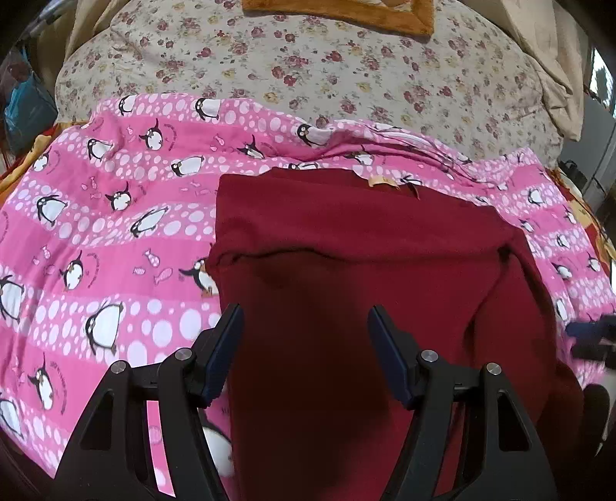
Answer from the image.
Could you tell me how far apart the dark red garment near (346, 246) and the cream floral quilt near (308, 58) really are? Answer in a sentence.

distance from the dark red garment near (346, 246) to the cream floral quilt near (308, 58) is roughly 37.2 cm

Answer this for the image: the pink penguin-print sheet near (115, 231) closer to the camera than the cream floral quilt near (308, 58)? Write 1 for yes and 0 for no.

1

Looking at this photo, what's the depth of the dark red garment near (346, 246)? Answer in a sentence.

From the lens, the dark red garment near (346, 246) is about 20.0 cm away.

How far is the surface at (164, 101) to the tan label near (380, 180)? Answer in a sentence.

The segment joining the surface at (164, 101) and the tan label near (380, 180) has a length of 40.2 cm.

Tell me if the tan label near (380, 180) is nearer to the camera than 80 cm. Write 1 for yes and 0 for no.

1

Of the surface at (204, 338) and the surface at (429, 177), is the latter farther from the camera? Write 1 for yes and 0 for no.

1

From the viewpoint of this shot, is the surface at (494, 356) under 30 cm away? Write 1 for yes and 0 for no.

1

